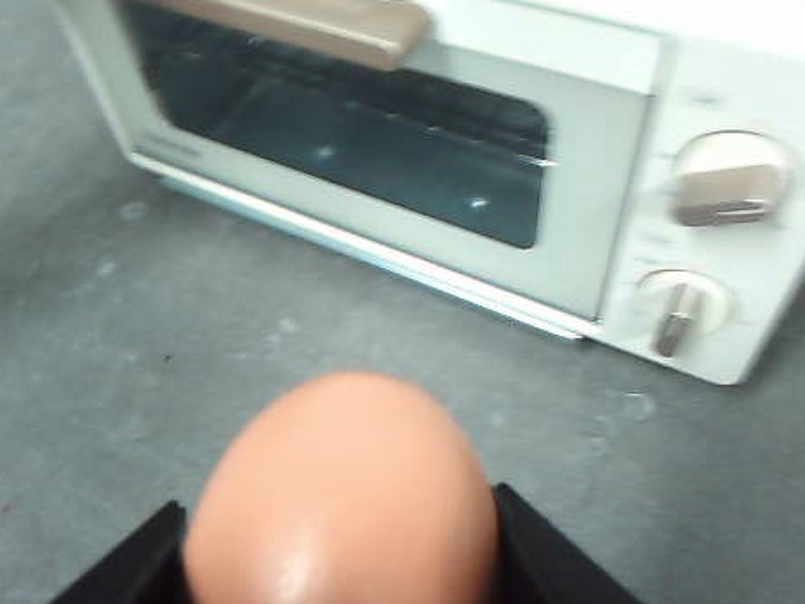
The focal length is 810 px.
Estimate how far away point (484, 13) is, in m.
0.275
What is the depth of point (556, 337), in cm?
40.4
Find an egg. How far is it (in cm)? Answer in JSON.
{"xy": [340, 552], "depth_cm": 8.9}
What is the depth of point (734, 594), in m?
0.340
